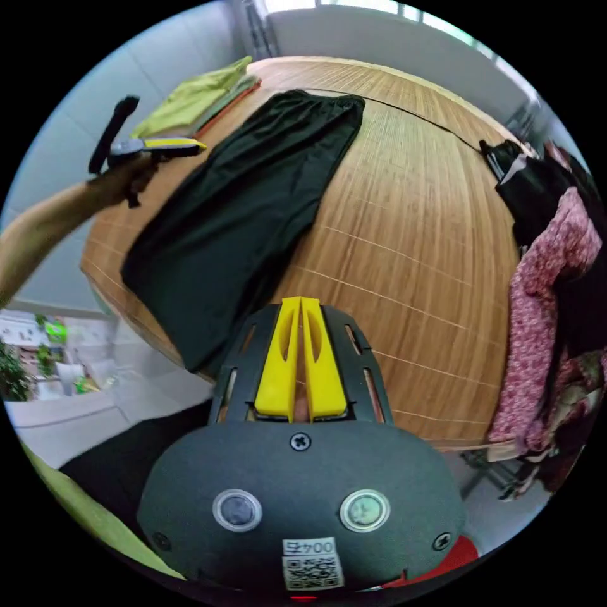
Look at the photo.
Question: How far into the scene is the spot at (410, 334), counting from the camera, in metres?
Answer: 0.187 metres

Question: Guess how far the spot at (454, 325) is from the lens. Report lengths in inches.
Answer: 7.1 inches

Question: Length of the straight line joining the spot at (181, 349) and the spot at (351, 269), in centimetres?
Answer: 25.5 centimetres

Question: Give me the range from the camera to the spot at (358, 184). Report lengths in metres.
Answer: 0.215 metres

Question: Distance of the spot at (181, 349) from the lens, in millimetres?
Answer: 211 millimetres

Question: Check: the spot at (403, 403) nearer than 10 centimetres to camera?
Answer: nope

